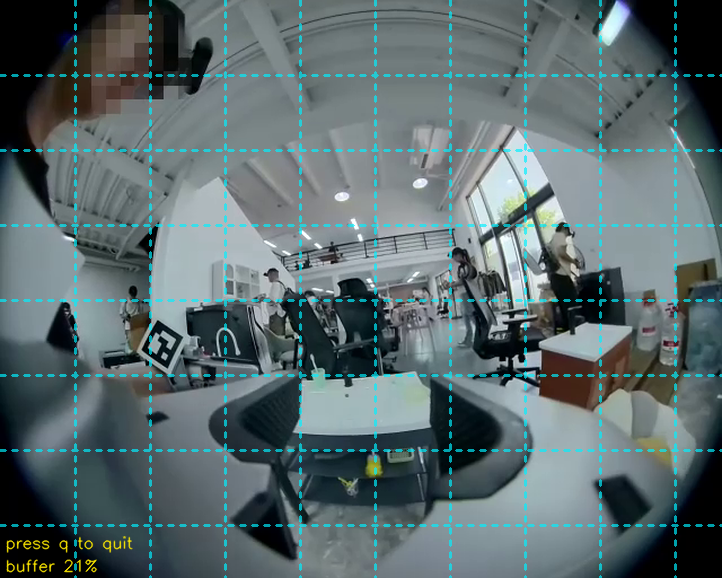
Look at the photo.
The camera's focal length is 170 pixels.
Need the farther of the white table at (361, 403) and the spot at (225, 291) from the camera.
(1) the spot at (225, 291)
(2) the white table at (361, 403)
(1)
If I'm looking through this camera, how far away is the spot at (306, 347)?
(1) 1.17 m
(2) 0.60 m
(1)
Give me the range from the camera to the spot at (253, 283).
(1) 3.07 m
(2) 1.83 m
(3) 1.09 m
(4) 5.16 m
(1)
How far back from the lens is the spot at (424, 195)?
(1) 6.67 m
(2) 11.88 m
(1)
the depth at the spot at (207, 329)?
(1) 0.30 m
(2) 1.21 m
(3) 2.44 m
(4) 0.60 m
(2)
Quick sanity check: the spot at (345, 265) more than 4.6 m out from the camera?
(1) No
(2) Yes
(2)
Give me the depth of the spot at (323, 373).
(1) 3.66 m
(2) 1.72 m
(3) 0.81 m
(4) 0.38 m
(3)
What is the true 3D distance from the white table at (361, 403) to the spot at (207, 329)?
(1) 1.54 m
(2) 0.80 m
(1)
